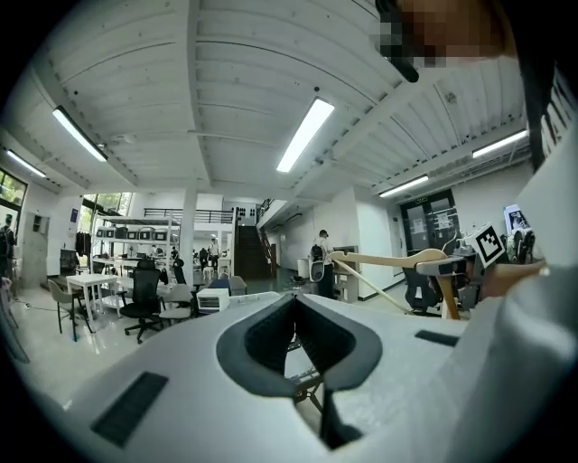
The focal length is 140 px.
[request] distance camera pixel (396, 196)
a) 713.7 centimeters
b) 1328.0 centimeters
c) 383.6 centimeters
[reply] c
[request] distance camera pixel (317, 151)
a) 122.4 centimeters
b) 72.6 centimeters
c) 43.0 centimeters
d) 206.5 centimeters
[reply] d
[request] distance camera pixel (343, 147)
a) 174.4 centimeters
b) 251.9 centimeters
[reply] a
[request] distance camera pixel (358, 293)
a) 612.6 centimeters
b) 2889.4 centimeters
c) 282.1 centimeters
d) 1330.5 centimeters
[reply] c
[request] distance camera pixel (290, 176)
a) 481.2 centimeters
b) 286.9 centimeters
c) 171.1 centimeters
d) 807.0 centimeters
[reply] b
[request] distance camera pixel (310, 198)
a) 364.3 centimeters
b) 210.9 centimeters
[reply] a
